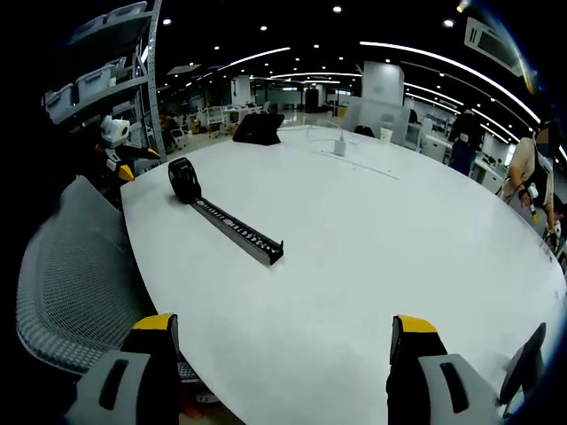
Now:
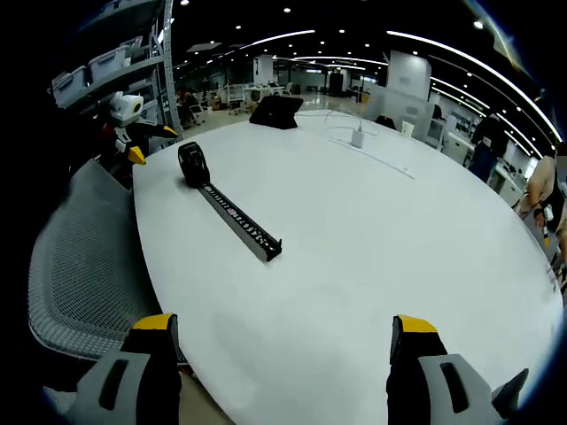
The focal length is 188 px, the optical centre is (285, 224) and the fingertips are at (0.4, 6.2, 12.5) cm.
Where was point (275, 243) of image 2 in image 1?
[276, 246]
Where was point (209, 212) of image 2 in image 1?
[204, 224]
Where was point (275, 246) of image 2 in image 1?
[277, 249]
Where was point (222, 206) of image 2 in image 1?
[218, 217]
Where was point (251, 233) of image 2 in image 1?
[250, 239]
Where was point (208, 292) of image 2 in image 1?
[210, 299]
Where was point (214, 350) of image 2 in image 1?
[220, 356]
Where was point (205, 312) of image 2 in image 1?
[205, 317]
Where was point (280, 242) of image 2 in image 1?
[281, 244]
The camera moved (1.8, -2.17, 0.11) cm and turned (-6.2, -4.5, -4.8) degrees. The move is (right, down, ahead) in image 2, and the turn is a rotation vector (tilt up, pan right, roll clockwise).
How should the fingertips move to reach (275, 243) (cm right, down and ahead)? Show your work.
Match in image 1: (276, 246)
Lens distortion: small
With the camera's turn undone = (276, 246) rotated by (6.2, 4.5, 4.8) degrees = (290, 225)
Disparity in y = 225 − 243 = -18 px
Pixels from centre = 225 − 224 = 1 px
Depth = (focal length × move down − pixels from centre × move ahead) / disparity = (188 × (-2.17) − 1 × 0.11) / (-18) = (-407.96 − 0.11) / (-18) = -408.07 / (-18) = 22.7 cm
Right of the camera = (x − centre x) × depth / focal length = (275 − 285) × 22.7 / 188 = -1.2 cm
Down from the camera = (y − centre y) × depth / focal length = (243 − 224) × 22.7 / 188 = 2.3 cm
From the fingertips = (right, down, depth) − fingertips = (-1.2, 2.3, 22.7) − (0.4, 6.2, 12.5) = (-1.6, -3.9, 10.2) cm
Is that point where the fingertips would close? no
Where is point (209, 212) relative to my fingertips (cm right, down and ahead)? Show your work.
Match in image 1: (204, 224)
Lens distortion: small
With the camera's turn undone = (204, 224) rotated by (6.2, 4.5, 4.8) degrees = (222, 198)
Disparity in y = 198 − 212 = -14 px
Pixels from centre = 198 − 224 = -26 px
Depth = (focal length × move down − pixels from centre × move ahead) / disparity = (188 × (-2.17) − (-26) × 0.11) / (-14) = (-407.96 − (-2.86)) / (-14) = -405.1 / (-14) = 28.9 cm
Right of the camera ≈ -12.3 cm
Down from the camera ≈ -2.1 cm
From the fingertips = (right, down, depth) − fingertips = (-12.3, -2.1, 28.9) − (0.4, 6.2, 12.5) = (-12.7, -8.3, 16.4) cm
Is that point where the fingertips would close? no
